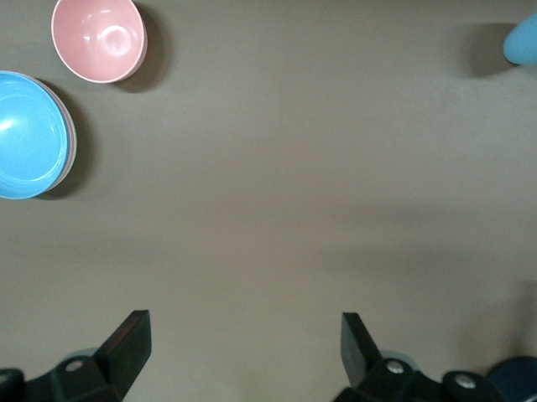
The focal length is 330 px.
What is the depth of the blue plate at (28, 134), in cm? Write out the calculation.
Physical size ~ 18.2 cm
Edges: (34, 81), (34, 196)
Apparent size = 196 - 81 = 115 px
Depth = focal length * physical size / apparent size = 330 * 18.2 / 115 = 52.2 cm
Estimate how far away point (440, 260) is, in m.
0.558
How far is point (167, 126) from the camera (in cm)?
53.6
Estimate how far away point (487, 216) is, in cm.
53.9
